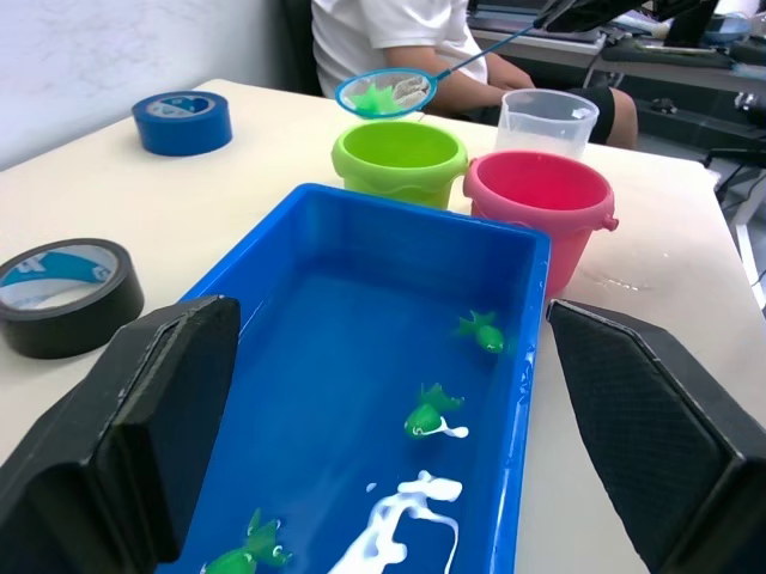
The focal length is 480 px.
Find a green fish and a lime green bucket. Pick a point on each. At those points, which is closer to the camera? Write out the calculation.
Green fish: pixel (487, 335), depth ≈ 30.9 cm
Lime green bucket: pixel (405, 172), depth ≈ 35.4 cm
Depths: 30.9 < 35.4
Closer: green fish
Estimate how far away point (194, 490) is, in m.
0.071
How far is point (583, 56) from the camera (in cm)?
114.0
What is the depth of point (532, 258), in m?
0.288
